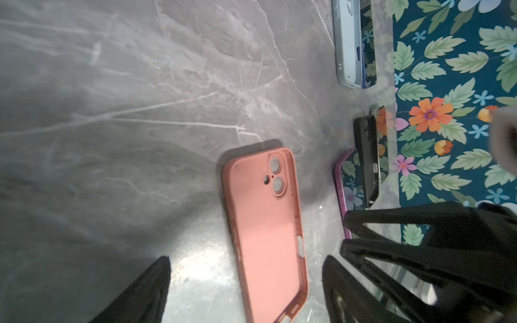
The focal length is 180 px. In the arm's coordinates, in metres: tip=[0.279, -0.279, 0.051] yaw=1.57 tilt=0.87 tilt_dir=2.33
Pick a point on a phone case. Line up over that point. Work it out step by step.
Phone case: pixel (262, 206)
Going straight down, the gripper lands at: (208, 247)
Gap right in the picture ~ 0.050 m
Gap up in the picture ~ 0.021 m
Picture right, in the arm's axes = (cos(yaw), sin(yaw)) = (cos(1.57), sin(1.57)) = (0.001, 1.000)
Picture up, in the arm's axes = (-sin(yaw), cos(yaw)) = (-1.000, 0.001)
Move = gap right * picture right + gap up * picture up = 0.050 * (0.001, 1.000) + 0.021 * (-1.000, 0.001) = (-0.021, 0.050) m
Target = tip + move = (0.279, -0.279) + (-0.021, 0.050) = (0.258, -0.229) m
Distance to move = sqrt((-0.021)**2 + 0.050**2) = 0.054 m
Lined up before the move (within 0.02 m)? 0.054 >= 0.02, so no
